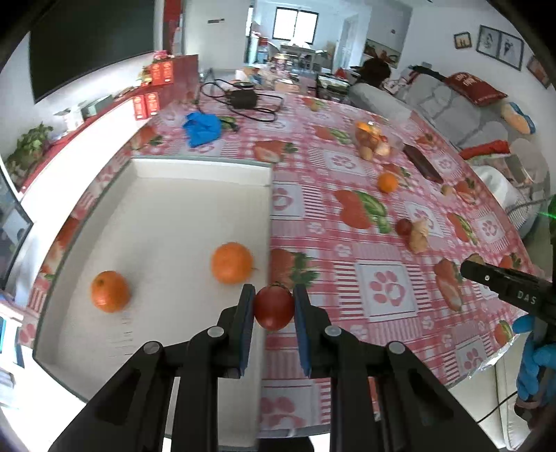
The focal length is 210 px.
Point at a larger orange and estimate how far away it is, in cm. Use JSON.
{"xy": [232, 259], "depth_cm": 17.2}
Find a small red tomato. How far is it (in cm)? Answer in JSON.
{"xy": [273, 305], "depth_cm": 10.6}
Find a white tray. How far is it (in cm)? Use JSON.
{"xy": [155, 228], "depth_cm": 21.4}
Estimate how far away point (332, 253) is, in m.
0.226
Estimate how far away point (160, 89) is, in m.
1.547
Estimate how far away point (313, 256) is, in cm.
22.0
